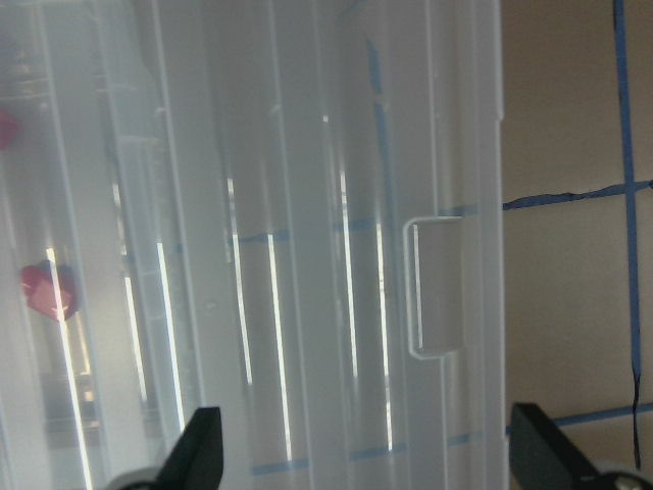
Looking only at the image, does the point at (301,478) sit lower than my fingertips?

Yes.

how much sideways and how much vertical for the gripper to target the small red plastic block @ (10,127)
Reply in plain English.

About 11.7 inches left and 5.5 inches up.

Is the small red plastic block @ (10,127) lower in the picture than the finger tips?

No.

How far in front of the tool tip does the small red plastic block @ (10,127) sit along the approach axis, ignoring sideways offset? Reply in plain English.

10.9 inches or so.

